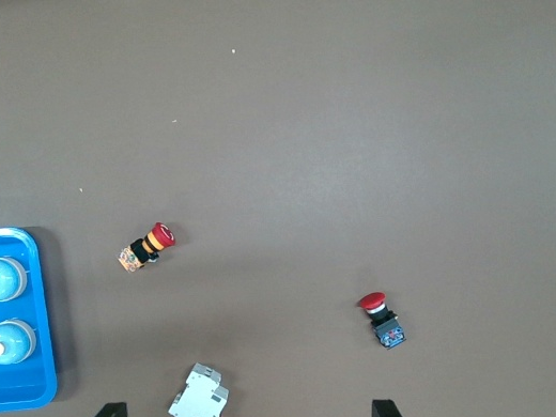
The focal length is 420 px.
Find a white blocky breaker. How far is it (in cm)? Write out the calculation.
Position in the image: (202, 401)
Endpoints: (185, 388), (222, 409)
Size in the image = sqrt((222 - 185)^2 + (409 - 388)^2) = 43 px
Real size ≈ 6.2 cm
Depth = focal length * real size / size in the image = 420 * 6.2 / 43 = 60.6 cm
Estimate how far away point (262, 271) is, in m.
0.61
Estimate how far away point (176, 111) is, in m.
0.59
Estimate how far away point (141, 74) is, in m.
0.58
